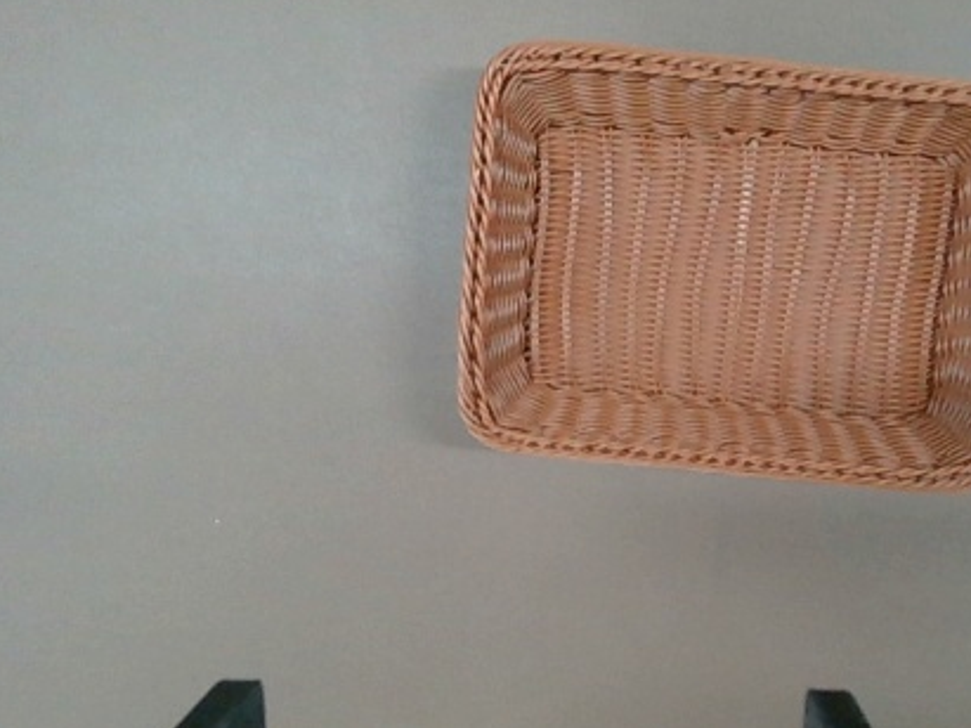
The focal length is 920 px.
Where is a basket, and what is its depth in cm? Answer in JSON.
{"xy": [752, 265], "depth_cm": 60.8}
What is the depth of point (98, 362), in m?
0.622
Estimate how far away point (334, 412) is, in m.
0.626
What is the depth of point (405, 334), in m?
0.619
